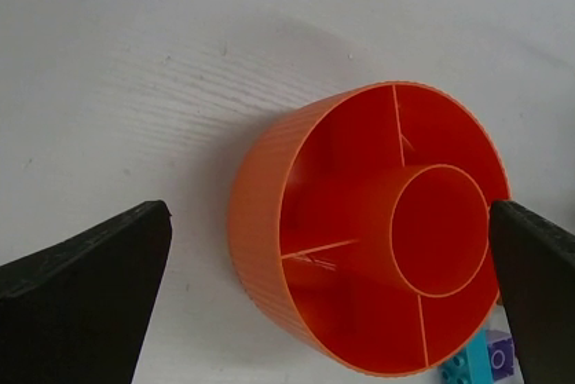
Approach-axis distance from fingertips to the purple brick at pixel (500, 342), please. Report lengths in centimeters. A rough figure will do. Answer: approximately 6 cm
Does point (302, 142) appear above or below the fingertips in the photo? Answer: above
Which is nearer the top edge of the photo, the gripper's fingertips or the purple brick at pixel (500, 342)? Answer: the gripper's fingertips
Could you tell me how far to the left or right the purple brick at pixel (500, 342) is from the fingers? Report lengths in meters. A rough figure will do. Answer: right 0.12 m
